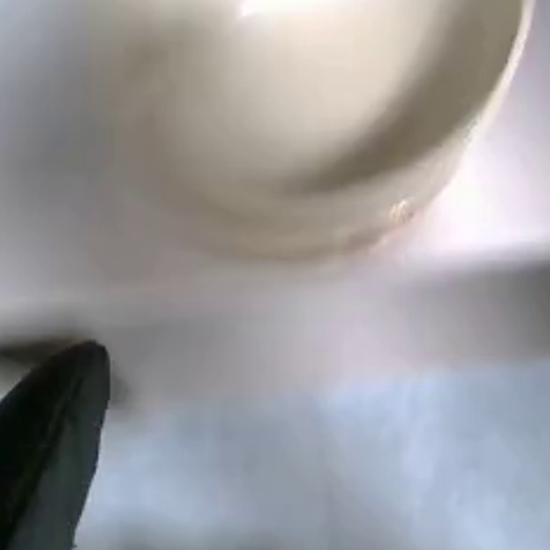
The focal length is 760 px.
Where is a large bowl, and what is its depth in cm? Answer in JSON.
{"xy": [310, 73], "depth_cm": 30.3}
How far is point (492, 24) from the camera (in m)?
0.281
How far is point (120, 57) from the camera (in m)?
0.299
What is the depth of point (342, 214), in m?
0.296
